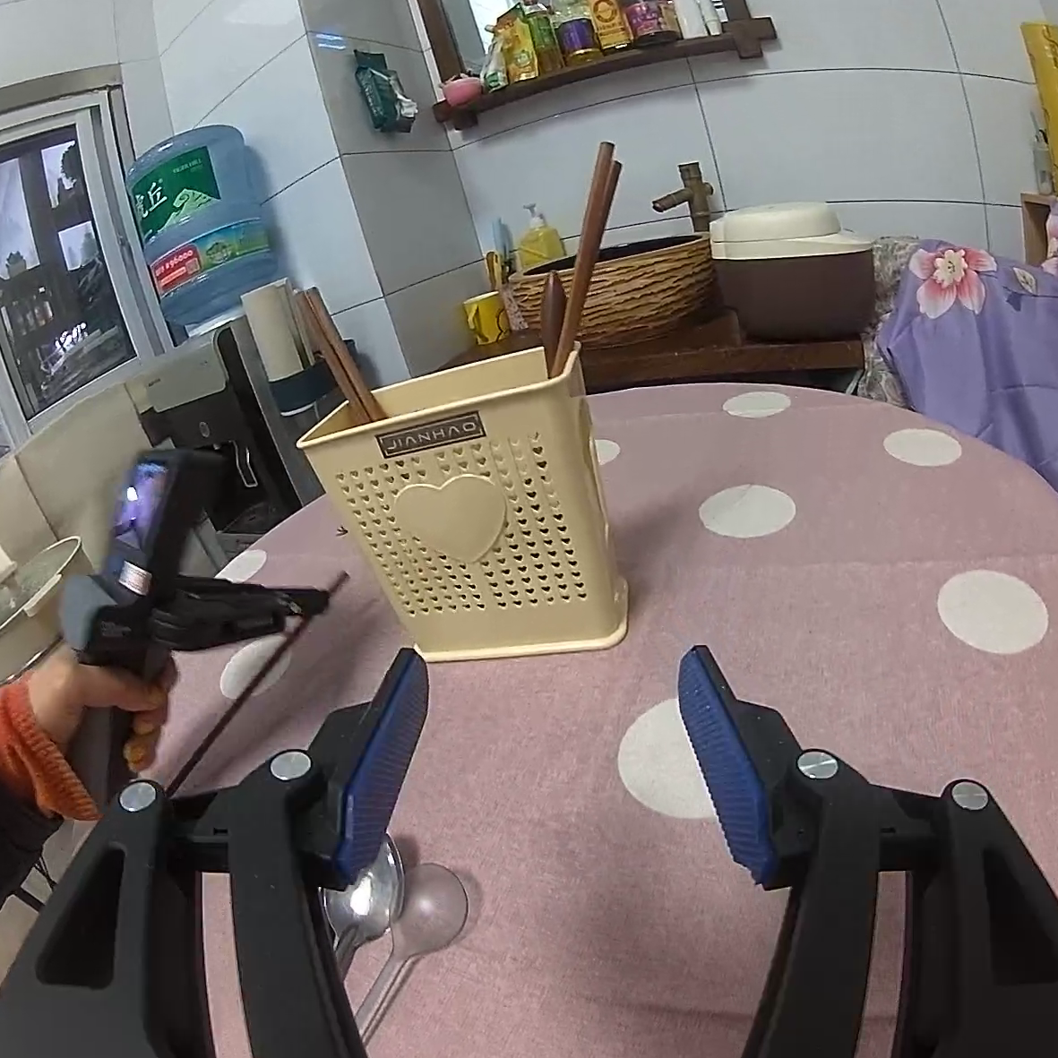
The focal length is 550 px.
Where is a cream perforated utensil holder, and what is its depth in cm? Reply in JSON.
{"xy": [469, 499], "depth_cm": 25.7}
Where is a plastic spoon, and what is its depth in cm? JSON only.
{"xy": [434, 911], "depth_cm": 18.0}
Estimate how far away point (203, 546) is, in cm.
106.6
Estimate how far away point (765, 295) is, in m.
0.646
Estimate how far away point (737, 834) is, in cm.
7.5
